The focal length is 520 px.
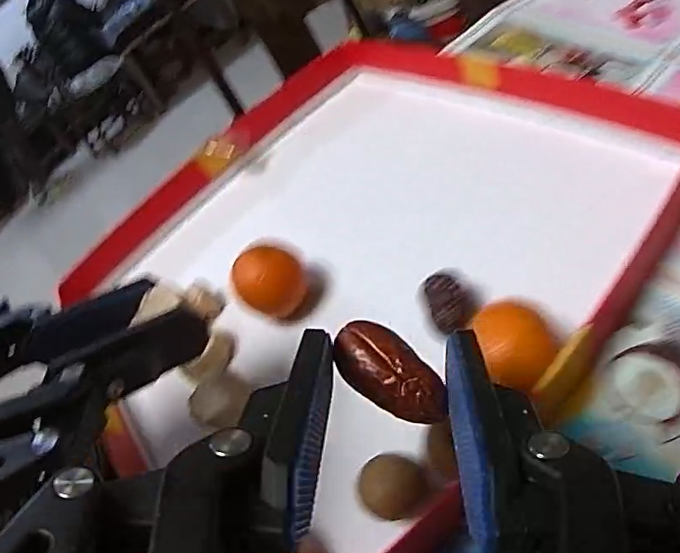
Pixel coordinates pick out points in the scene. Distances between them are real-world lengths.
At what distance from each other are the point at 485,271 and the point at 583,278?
40 mm

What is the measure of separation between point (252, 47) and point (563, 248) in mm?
3694

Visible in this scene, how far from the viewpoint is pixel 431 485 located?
0.498 ft

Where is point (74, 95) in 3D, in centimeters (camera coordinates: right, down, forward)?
(-175.8, -111.6, 293.9)

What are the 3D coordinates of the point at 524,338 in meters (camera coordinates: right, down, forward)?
(0.052, 0.019, 0.143)

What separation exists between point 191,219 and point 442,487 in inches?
9.35

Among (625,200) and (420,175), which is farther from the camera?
(420,175)

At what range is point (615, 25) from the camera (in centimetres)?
28.5

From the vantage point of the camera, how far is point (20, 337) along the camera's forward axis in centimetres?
16.5

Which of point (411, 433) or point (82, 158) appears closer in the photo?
point (411, 433)

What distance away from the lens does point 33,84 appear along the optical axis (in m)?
3.116

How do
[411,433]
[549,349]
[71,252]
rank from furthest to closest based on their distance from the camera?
[71,252], [411,433], [549,349]

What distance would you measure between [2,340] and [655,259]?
0.786ft

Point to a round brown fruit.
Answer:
[392,488]

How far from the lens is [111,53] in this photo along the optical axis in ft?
9.941

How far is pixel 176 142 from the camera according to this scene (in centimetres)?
278.8

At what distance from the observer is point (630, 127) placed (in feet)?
0.667

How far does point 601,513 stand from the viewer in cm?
5.9

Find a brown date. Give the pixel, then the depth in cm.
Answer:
(392, 382), 11.0 cm
